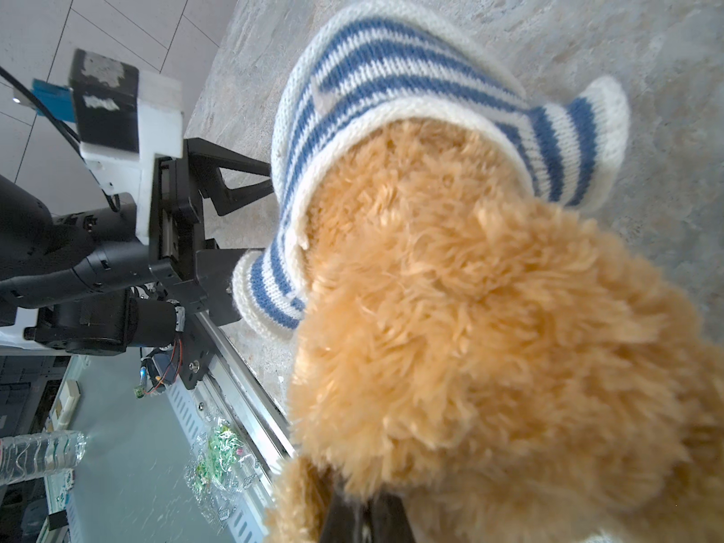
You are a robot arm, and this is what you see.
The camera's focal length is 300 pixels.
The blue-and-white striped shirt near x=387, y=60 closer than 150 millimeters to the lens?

yes

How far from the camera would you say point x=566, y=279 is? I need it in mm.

61 millimeters

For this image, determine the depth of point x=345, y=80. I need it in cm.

11.9 centimeters

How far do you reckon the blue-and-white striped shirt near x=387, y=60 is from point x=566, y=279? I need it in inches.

3.9 inches

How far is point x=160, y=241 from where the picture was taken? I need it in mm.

197 millimeters

